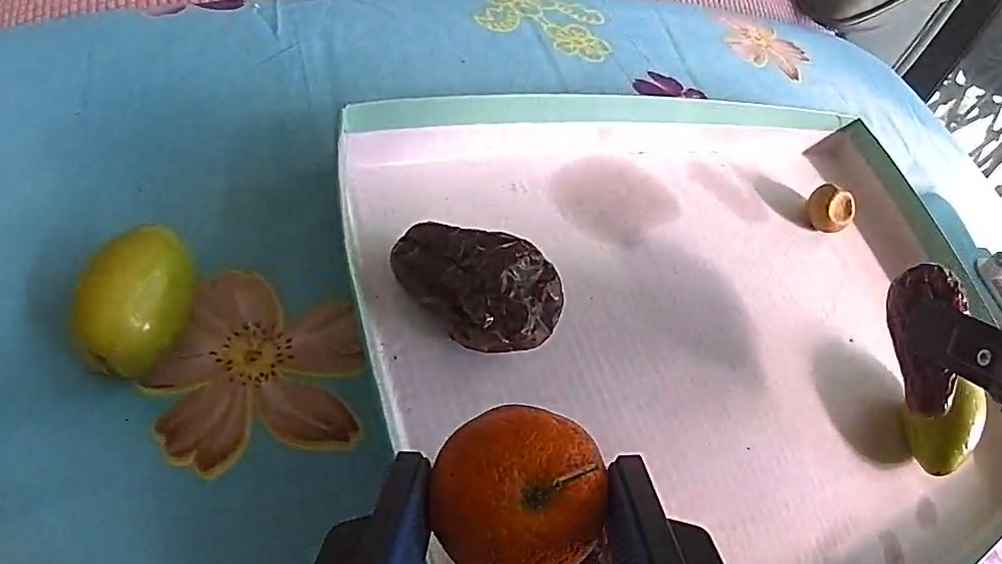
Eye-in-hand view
Input: Sweeping across the image from its left edge, which of the dark wrinkled date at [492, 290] or the yellow fruit at [945, 440] would the gripper draw level with first?
Output: the dark wrinkled date
Input: Does nudging the dark wrinkled date on its right side, as the camera sees it, move it closer or farther, relative to the yellow fruit at [945, 440]?
Output: farther
